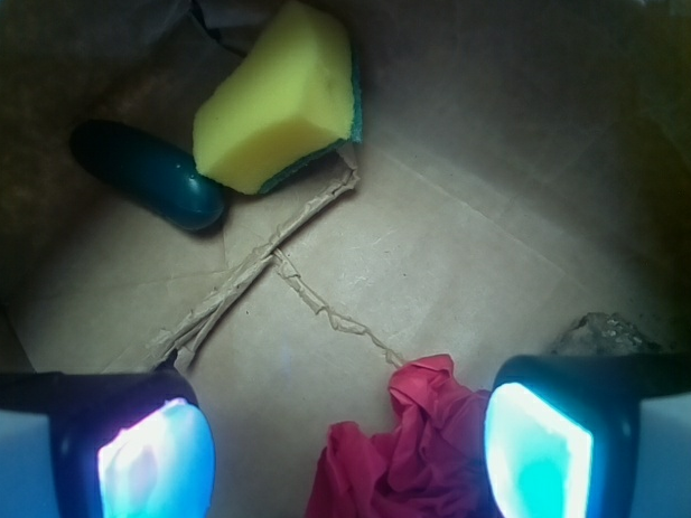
camera depth of the yellow sponge @ (x=280, y=96) - 4.1 inches
pixel (x=321, y=361) or the grey rock @ (x=600, y=332) farther away - Pixel (x=321, y=361)
estimated depth of the red flower @ (x=407, y=455) - 3.4 inches
